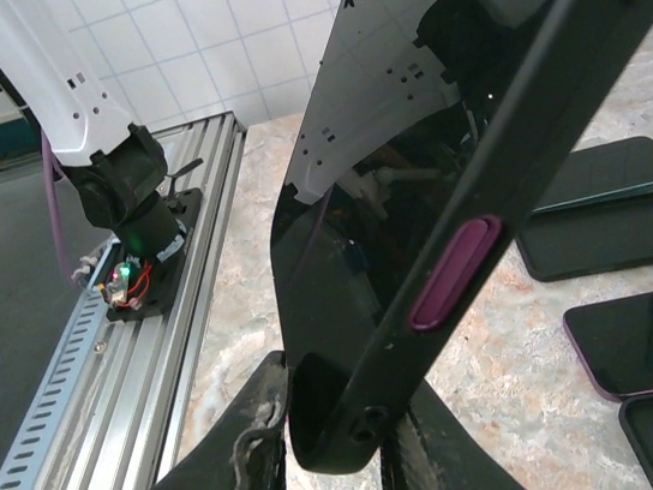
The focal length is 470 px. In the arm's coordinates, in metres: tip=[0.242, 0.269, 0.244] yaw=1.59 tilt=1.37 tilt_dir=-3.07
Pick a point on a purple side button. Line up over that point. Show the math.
Purple side button: at (455, 272)
Where the gripper would land: below the picture
Offset right in the picture ≈ 0.025 m
Offset up in the picture ≈ -0.012 m (measured in the arm's xy plane; from this camera angle, the point appears above the landing spot)
Picture right, in the arm's axes = (cos(yaw), sin(yaw)) = (cos(1.59), sin(1.59)) = (-0.019, 1.000)
Picture up, in the arm's axes = (-sin(yaw), cos(yaw)) = (-1.000, -0.019)
Move = offset right × picture right + offset up × picture up = 0.025 × (-0.019, 1.000) + (-0.012) × (-1.000, -0.019) = (0.012, 0.025) m
New position = tip + move = (0.242, 0.269) + (0.012, 0.025) = (0.254, 0.294) m
Distance to move = √(0.012² + 0.025²) = 0.028 m
Lined up already (within 0.02 m)? 0.028 ≥ 0.02, so no
